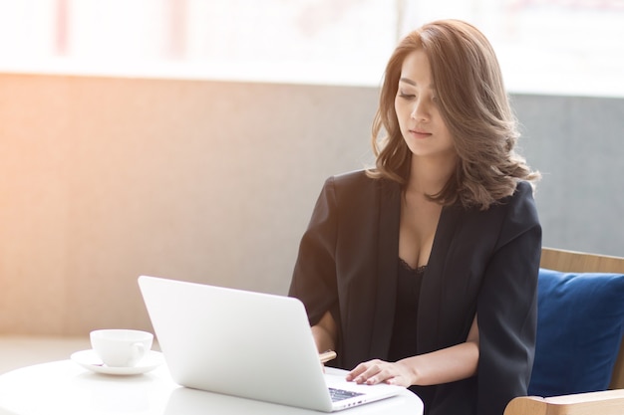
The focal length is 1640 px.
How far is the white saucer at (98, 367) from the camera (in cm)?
264.4
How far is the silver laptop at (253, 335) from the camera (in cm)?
246.0
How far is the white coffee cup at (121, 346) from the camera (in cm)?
263.0
